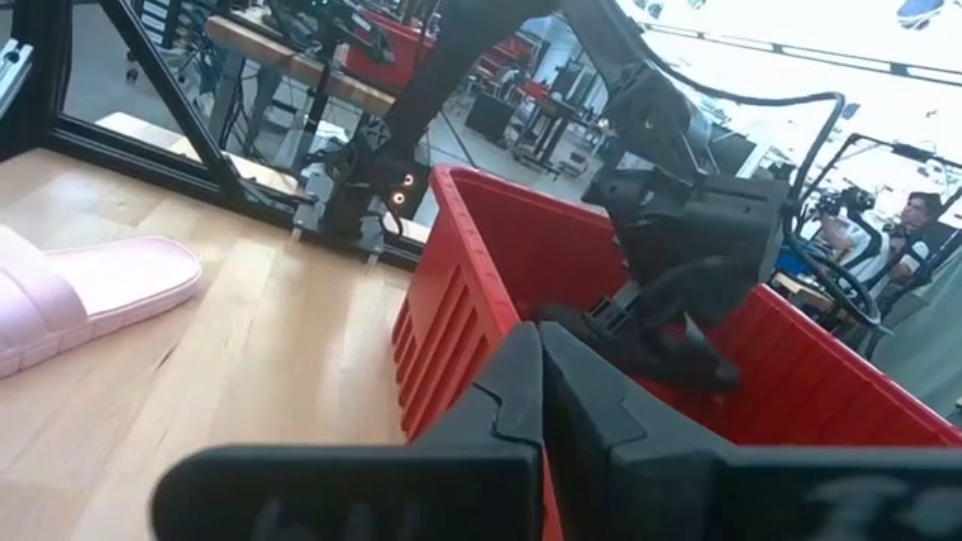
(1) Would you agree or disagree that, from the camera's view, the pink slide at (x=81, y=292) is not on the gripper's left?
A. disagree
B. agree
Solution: A.
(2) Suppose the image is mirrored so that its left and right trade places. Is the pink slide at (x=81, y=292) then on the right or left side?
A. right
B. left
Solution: A.
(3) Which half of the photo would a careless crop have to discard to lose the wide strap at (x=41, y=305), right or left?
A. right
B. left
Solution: B.
